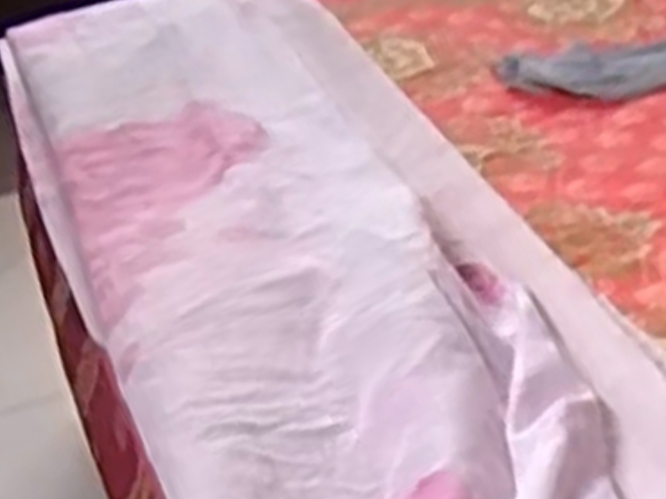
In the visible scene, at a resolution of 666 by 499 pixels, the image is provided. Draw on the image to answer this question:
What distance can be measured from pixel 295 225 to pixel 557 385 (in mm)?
269

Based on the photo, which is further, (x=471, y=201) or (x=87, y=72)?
(x=87, y=72)

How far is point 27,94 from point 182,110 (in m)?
0.199

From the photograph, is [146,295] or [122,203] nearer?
[146,295]

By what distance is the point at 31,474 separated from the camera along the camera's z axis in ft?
5.246

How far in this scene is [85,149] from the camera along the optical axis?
1.159m

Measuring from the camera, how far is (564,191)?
1068 mm

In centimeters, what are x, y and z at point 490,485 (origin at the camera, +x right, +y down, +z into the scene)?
(7.9, 11.8, 68.0)

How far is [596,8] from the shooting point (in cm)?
143.1

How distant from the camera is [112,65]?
1.345 m

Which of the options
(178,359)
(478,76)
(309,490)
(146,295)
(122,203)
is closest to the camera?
(309,490)

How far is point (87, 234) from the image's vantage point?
40.52 inches

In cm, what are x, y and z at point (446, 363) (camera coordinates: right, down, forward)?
(6.3, 6.4, 76.4)

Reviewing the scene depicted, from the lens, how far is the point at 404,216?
91.4 centimetres

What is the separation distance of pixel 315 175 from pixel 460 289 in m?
0.238

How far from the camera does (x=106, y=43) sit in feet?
4.551

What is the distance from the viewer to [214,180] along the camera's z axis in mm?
1043

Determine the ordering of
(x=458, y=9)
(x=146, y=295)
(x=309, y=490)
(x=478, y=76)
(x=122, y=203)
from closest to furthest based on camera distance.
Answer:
(x=309, y=490) → (x=146, y=295) → (x=122, y=203) → (x=478, y=76) → (x=458, y=9)

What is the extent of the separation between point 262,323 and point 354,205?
15.5 centimetres

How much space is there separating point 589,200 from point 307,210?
231mm

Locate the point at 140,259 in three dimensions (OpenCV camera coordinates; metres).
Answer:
(-0.134, 0.007, 0.961)

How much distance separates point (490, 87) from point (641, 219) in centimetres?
30.2

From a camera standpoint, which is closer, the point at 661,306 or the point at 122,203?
the point at 661,306
